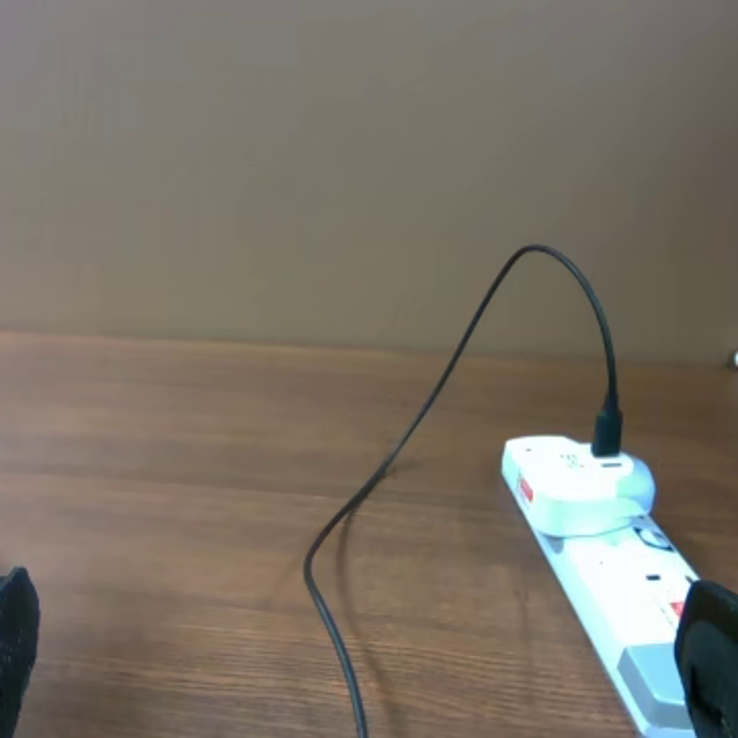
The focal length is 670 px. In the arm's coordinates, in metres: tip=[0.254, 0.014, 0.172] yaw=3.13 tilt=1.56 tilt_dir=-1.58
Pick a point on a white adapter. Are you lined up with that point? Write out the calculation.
White adapter: at (581, 482)
Going straight down, the gripper lands: below the picture
Gap right in the picture: about 0.120 m
Gap up in the picture: about 0.221 m
Picture right, in the arm's axes = (cos(yaw), sin(yaw)) = (cos(3.13), sin(3.13)) = (-1.000, 0.012)
Picture up, in the arm's axes = (-sin(yaw), cos(yaw)) = (-0.012, -1.000)
Move = gap right * picture right + gap up * picture up = 0.120 * (-1.000, 0.012) + 0.221 * (-0.012, -1.000) = (-0.123, -0.220) m
New position = tip + move = (0.254, 0.014) + (-0.123, -0.220) = (0.131, -0.206) m
Length of the move = sqrt((-0.123)^2 + (-0.220)^2) = 0.252 m
Lined up (within 0.02 m)? 0.252 >= 0.02, so no
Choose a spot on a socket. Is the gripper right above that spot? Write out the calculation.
Socket: at (634, 595)
Going straight down, the gripper lands: below the picture
Gap right in the picture: about 0.137 m
Gap up in the picture: about 0.173 m
Picture right, in the arm's axes = (cos(yaw), sin(yaw)) = (cos(3.13), sin(3.13)) = (-1.000, 0.012)
Picture up, in the arm's axes = (-sin(yaw), cos(yaw)) = (-0.012, -1.000)
Move = gap right * picture right + gap up * picture up = 0.137 * (-1.000, 0.012) + 0.173 * (-0.012, -1.000) = (-0.139, -0.171) m
New position = tip + move = (0.254, 0.014) + (-0.139, -0.171) = (0.115, -0.157) m
Length of the move = sqrt((-0.139)^2 + (-0.171)^2) = 0.220 m
Lined up (within 0.02 m)? 0.220 >= 0.02, so no
